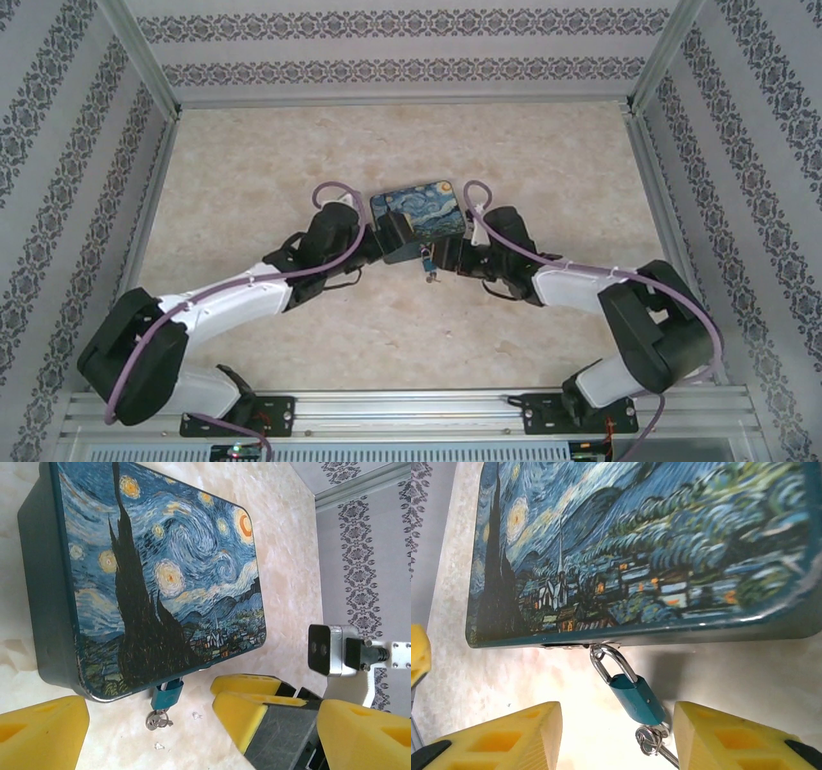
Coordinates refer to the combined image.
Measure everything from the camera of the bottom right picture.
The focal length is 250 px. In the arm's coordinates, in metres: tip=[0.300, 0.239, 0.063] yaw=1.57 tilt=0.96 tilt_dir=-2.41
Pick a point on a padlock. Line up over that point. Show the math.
Padlock: at (635, 696)
Going straight down, the gripper lands at: (687, 701)
Offset right in the picture ≈ -0.012 m
Offset up in the picture ≈ 0.004 m
Picture right, in the arm's axes = (cos(yaw), sin(yaw)) = (cos(1.57), sin(1.57)) = (0.001, 1.000)
Picture up, in the arm's axes = (-sin(yaw), cos(yaw)) = (-1.000, 0.001)
Move = offset right × picture right + offset up × picture up = -0.012 × (0.001, 1.000) + 0.004 × (-1.000, 0.001) = (-0.004, -0.012) m
Goal = tip + move = (0.300, 0.239) + (-0.004, -0.012) = (0.296, 0.227) m
Length of the move = √((-0.004)² + (-0.012)²) = 0.013 m
Lined up before moving (within 0.02 m)? 0.013 < 0.02, so yes
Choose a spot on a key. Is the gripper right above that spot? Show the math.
Key: at (652, 742)
Going straight down, the gripper lands at: (687, 701)
Offset right in the picture ≈ -0.021 m
Offset up in the picture ≈ -0.023 m
Picture right, in the arm's axes = (cos(yaw), sin(yaw)) = (cos(1.57), sin(1.57)) = (0.001, 1.000)
Picture up, in the arm's axes = (-sin(yaw), cos(yaw)) = (-1.000, 0.001)
Move = offset right × picture right + offset up × picture up = -0.021 × (0.001, 1.000) + (-0.023) × (-1.000, 0.001) = (0.023, -0.021) m
Goal = tip + move = (0.300, 0.239) + (0.023, -0.021) = (0.323, 0.218) m
Length of the move = √(0.023² + (-0.021)²) = 0.031 m
Lined up (within 0.02 m)? 0.031 ≥ 0.02, so no
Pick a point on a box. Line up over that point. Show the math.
Box: at (655, 545)
Going straight down, the gripper lands at: (687, 701)
Offset right in the picture ≈ 0.034 m (measured parallel to the ground, though from here the point appears left of the landing spot)
Offset up in the picture ≈ 0.047 m
Picture right, in the arm's axes = (cos(yaw), sin(yaw)) = (cos(1.57), sin(1.57)) = (0.001, 1.000)
Picture up, in the arm's axes = (-sin(yaw), cos(yaw)) = (-1.000, 0.001)
Move = offset right × picture right + offset up × picture up = 0.034 × (0.001, 1.000) + 0.047 × (-1.000, 0.001) = (-0.047, 0.034) m
Goal = tip + move = (0.300, 0.239) + (-0.047, 0.034) = (0.253, 0.273) m
Length of the move = √((-0.047)² + 0.034²) = 0.058 m
Lined up before moving (within 0.02 m)? 0.058 ≥ 0.02, so no
